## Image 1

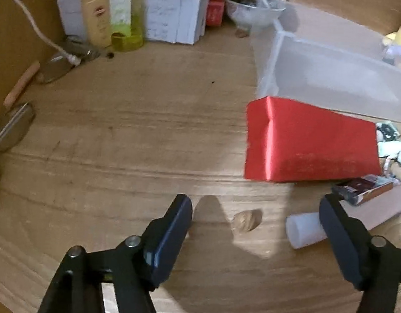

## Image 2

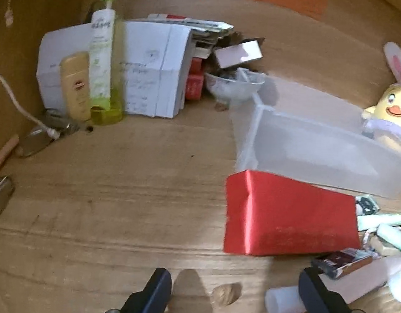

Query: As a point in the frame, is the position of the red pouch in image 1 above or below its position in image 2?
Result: above
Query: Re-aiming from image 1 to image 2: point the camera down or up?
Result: up
